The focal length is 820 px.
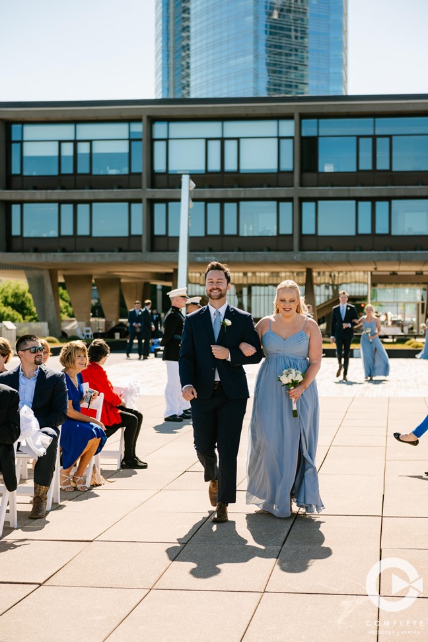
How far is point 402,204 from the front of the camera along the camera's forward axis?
43.4 m

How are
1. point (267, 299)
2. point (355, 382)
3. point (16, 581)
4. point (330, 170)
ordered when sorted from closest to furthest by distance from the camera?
point (16, 581), point (355, 382), point (330, 170), point (267, 299)

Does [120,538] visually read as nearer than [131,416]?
Yes

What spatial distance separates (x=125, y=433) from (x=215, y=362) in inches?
110

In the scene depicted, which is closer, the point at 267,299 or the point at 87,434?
the point at 87,434

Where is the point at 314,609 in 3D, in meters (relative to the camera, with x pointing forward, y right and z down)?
(4.75, 0.58, 1.67)

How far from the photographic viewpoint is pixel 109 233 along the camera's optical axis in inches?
1777

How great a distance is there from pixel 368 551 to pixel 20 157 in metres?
42.6

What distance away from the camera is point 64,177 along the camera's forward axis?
45.3m

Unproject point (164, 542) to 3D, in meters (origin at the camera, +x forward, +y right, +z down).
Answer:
(6.24, -0.37, 1.69)

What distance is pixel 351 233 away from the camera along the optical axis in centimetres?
4375

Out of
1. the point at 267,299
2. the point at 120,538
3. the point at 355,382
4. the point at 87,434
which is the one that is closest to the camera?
the point at 120,538

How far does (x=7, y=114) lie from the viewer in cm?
4453

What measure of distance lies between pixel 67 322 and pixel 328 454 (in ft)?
153

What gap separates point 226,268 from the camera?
707cm

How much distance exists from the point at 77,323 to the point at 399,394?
123 ft

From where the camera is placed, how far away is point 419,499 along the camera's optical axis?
7.61 m

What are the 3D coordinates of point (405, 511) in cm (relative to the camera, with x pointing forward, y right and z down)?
(714, 167, 166)

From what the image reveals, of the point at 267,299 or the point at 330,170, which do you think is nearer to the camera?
the point at 330,170

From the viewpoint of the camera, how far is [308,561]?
574 cm

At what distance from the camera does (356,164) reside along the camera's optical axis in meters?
43.5

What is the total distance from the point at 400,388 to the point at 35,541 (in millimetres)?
14059

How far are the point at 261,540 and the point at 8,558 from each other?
6.18 ft
